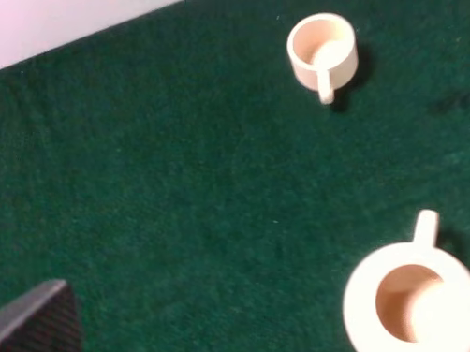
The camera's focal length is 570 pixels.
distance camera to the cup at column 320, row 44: 45.5 cm.
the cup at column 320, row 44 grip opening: 5.9 cm.
